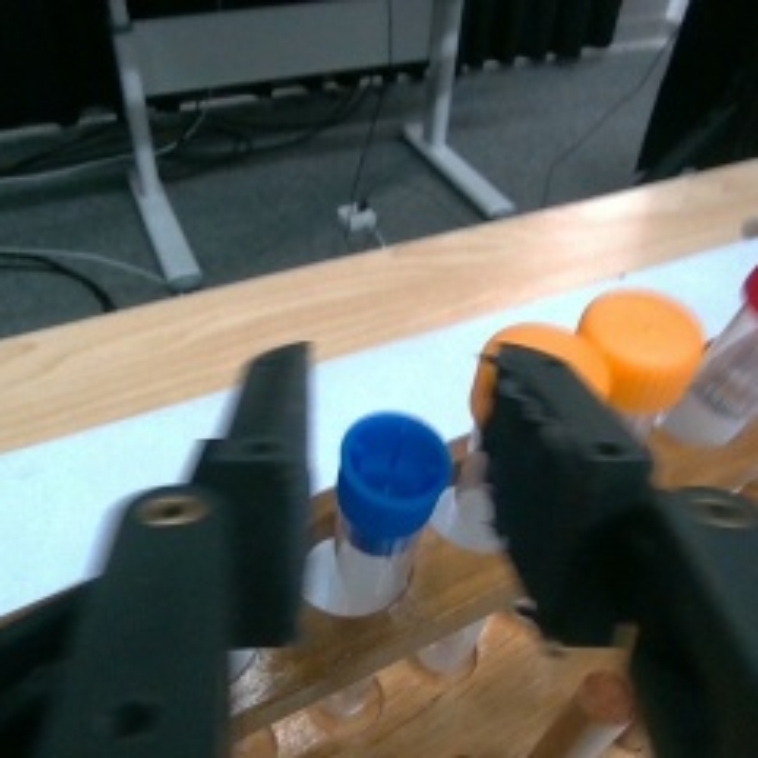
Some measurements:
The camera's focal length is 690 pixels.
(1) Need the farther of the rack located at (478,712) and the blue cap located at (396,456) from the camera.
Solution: The rack is farther.
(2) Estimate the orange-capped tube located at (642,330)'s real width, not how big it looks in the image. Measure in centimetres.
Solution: I'd put it at 2.1 cm.
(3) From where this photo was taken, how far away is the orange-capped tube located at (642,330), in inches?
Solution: Depth: 4.6 in.
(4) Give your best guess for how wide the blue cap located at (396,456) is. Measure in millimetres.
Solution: Roughly 13 mm.
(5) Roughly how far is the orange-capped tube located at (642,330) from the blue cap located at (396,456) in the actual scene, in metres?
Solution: Approximately 0.054 m.
